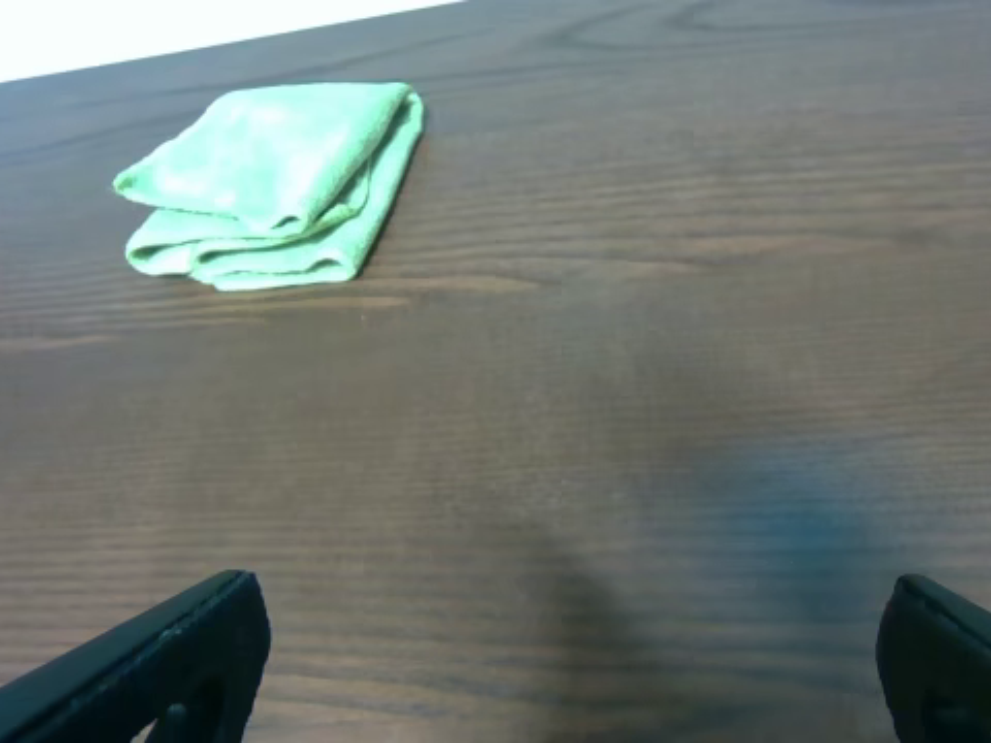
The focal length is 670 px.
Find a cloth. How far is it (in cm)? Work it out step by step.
Location: (269, 184)
Edges: (134, 201), (403, 174)
Apparent size = √((403 − 134)² + (201 − 174)²) = 270 px
Real size ≈ 15.0 cm
Depth = focal length × real size / apparent size = 670 × 15.0 / 270 = 37.2 cm
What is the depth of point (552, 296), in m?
0.303
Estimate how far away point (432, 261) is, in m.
0.333
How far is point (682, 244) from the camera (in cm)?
31.2
